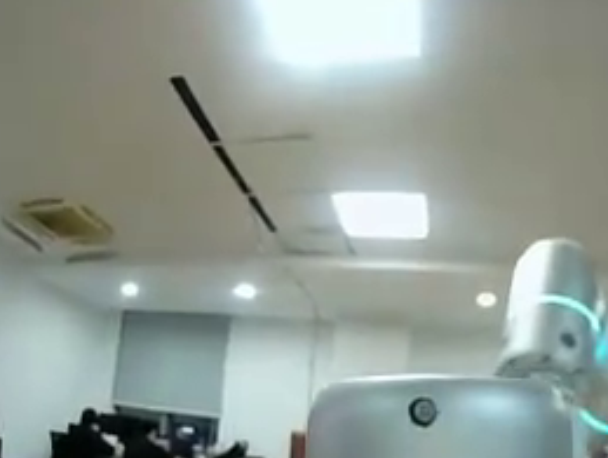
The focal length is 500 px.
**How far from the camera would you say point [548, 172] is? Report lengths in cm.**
approximately 259.3 cm

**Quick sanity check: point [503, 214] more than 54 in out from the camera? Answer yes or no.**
yes

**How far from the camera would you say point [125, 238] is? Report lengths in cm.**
approximately 420.9 cm

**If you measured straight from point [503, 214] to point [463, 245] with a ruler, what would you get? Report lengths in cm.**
approximately 55.3 cm

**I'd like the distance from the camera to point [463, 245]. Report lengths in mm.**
approximately 3598 mm

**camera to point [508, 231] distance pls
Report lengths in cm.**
approximately 328.8 cm

